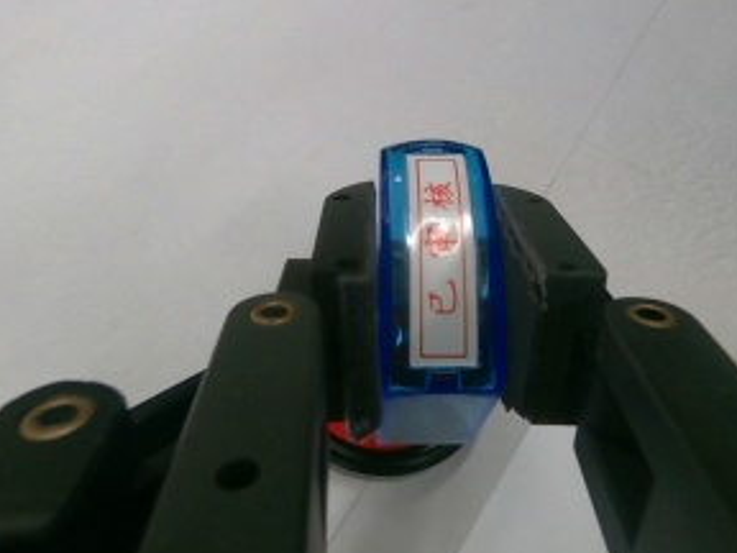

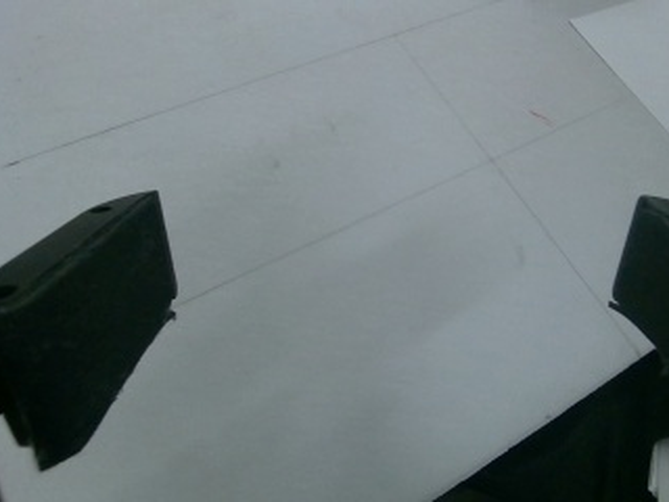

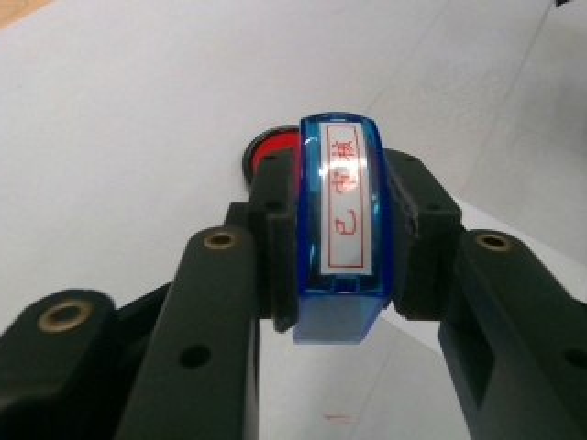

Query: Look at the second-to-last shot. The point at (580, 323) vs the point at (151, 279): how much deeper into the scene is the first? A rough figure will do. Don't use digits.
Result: ten centimetres
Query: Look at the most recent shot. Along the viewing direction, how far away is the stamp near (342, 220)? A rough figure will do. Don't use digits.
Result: ten centimetres
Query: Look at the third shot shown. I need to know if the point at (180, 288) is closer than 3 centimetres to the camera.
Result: no
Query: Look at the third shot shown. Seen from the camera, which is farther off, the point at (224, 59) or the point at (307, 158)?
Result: the point at (224, 59)
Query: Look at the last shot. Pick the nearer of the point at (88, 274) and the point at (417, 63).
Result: the point at (88, 274)
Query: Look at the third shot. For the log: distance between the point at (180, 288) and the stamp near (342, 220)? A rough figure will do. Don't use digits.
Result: five centimetres
